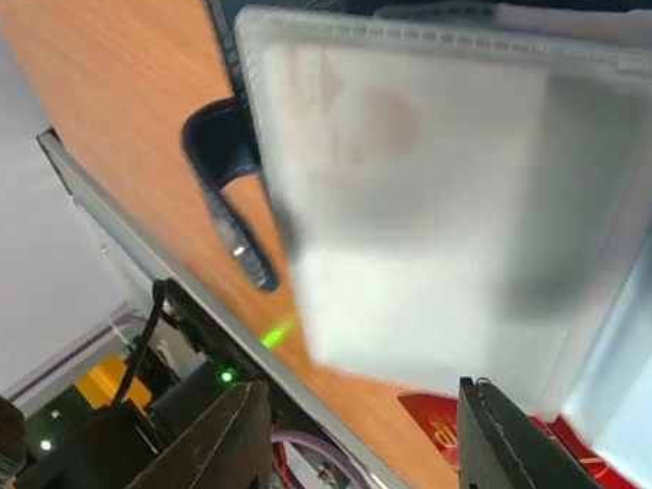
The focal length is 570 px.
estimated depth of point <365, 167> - 8cm
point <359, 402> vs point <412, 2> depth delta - 20cm
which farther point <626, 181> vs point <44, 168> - point <44, 168>
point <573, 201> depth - 8cm
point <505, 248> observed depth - 9cm
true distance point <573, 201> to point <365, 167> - 3cm
